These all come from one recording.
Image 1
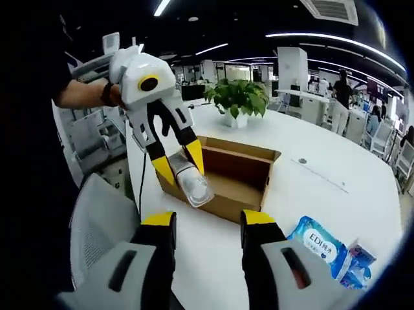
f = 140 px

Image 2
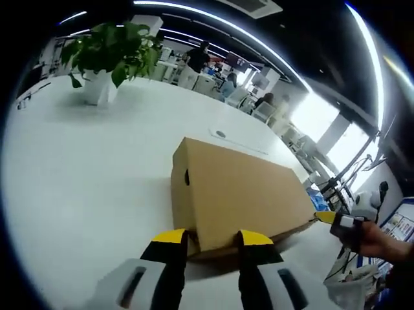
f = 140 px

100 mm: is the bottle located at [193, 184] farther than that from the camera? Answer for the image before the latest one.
yes
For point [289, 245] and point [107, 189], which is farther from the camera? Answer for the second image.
point [289, 245]
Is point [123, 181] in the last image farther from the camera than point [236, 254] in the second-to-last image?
no
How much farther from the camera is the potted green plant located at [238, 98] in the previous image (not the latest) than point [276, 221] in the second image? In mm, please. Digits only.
505
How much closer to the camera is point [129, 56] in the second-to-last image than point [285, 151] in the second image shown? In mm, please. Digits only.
672
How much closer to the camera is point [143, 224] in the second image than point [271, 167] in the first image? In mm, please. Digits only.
159
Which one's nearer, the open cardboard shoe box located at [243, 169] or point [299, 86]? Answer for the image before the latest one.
open cardboard shoe box located at [243, 169]
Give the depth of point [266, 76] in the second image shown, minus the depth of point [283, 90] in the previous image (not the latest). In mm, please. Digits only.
1102
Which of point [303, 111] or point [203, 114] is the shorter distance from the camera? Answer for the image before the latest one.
point [203, 114]
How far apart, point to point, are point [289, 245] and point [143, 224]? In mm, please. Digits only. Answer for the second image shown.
317
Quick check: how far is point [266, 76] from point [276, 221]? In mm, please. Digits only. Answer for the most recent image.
5789
